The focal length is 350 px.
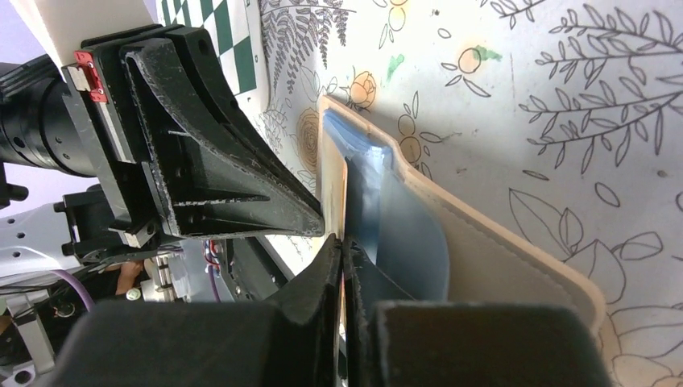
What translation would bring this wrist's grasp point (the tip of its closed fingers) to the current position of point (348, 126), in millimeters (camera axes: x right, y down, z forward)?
(2, -52, 18)

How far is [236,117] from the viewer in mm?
182

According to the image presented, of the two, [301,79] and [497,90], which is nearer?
[497,90]

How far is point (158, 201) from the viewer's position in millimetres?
176

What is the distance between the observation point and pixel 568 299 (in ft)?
0.325

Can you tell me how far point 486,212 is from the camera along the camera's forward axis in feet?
0.389

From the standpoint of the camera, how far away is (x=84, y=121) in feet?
0.482

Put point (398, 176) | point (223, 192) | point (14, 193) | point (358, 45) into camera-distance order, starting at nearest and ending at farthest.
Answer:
point (398, 176)
point (358, 45)
point (223, 192)
point (14, 193)

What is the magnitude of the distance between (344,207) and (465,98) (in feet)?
0.219

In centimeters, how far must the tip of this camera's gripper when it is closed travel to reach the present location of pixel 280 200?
4.9

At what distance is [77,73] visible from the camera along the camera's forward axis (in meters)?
0.135

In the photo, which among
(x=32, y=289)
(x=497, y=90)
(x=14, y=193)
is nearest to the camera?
(x=497, y=90)

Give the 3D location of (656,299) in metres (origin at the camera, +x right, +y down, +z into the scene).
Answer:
(0.076, 0.025, 0.085)

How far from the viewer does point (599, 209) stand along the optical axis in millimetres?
91

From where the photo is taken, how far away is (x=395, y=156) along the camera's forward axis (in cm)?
13.8

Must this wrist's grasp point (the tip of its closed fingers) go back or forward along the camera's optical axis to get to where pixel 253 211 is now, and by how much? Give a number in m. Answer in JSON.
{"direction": "forward", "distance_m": 0.041}

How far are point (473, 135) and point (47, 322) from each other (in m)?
0.930

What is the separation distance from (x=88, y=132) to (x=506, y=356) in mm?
178

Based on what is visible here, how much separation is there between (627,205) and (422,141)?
6.9 cm

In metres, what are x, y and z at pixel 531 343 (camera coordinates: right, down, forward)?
(0.017, 0.013, 0.031)

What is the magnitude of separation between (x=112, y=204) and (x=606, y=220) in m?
0.201

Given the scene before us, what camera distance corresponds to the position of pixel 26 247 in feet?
1.100

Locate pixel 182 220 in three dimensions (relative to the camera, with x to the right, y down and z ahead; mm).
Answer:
(-87, 12, 185)

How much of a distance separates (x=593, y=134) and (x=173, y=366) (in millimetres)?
103

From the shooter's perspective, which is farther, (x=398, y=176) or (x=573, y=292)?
(x=398, y=176)

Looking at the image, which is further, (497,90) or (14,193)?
(14,193)

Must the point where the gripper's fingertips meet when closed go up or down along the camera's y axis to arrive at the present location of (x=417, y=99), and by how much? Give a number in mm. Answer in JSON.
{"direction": "up", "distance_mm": 56}
